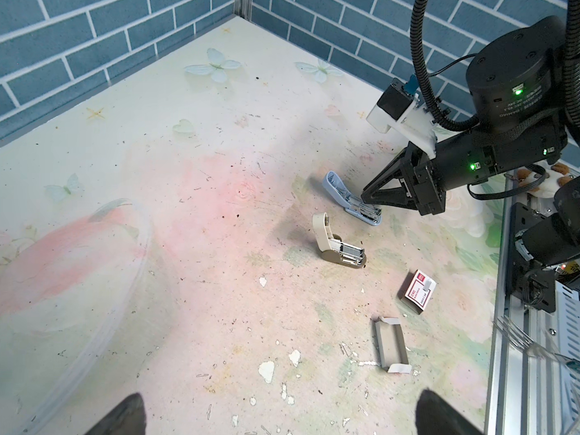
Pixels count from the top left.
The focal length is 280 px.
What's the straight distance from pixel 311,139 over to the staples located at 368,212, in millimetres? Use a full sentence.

The Euclidean distance from pixel 311,139 to the staples located at 368,212 measures 179 millimetres.

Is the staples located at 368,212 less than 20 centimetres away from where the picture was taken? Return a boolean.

false

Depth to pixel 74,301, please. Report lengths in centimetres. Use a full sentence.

Seen from the camera, pixel 74,301 lies at a depth of 28.7 centimetres.

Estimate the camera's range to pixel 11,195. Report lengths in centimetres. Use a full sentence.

The distance from the camera to pixel 11,195 is 33.9 centimetres.

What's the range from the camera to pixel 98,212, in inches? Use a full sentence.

The depth of pixel 98,212 is 13.9 inches.

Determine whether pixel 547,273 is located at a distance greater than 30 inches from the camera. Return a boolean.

false

